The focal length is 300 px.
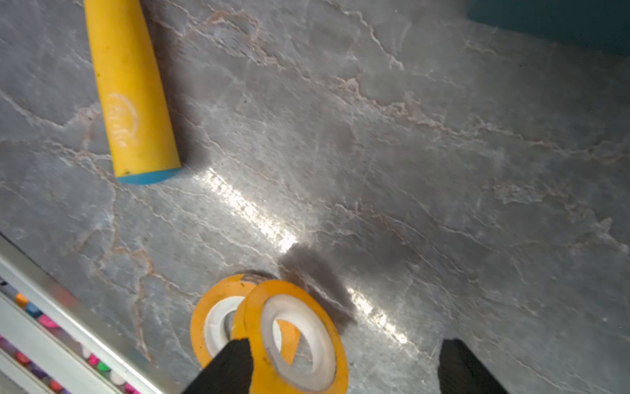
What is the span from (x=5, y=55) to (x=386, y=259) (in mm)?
211

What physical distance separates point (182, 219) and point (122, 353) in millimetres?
81

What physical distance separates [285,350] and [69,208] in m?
0.131

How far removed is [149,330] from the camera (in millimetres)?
169

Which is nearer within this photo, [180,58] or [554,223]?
[554,223]

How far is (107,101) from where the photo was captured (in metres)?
0.130

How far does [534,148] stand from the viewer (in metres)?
0.120

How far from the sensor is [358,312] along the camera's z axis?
0.145 metres

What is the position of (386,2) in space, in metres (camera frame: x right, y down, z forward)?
(0.031, -0.078, 0.123)

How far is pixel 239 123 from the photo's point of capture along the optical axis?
0.470 ft

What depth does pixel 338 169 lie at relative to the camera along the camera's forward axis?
0.137 m

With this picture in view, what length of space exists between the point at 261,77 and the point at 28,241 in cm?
15.3

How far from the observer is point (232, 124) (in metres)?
0.144

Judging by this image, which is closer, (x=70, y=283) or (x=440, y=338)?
(x=440, y=338)

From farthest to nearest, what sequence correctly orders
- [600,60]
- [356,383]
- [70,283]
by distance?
1. [70,283]
2. [356,383]
3. [600,60]

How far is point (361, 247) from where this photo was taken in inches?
5.53

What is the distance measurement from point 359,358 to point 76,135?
0.579 feet

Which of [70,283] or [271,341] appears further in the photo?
[70,283]

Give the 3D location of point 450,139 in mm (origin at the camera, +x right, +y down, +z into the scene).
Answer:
(60, -24, 126)

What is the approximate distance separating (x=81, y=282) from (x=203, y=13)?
14.5 centimetres

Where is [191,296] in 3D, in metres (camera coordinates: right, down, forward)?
(-0.063, 0.048, 0.161)

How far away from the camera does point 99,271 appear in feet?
0.555

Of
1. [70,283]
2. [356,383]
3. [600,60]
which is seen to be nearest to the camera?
[600,60]
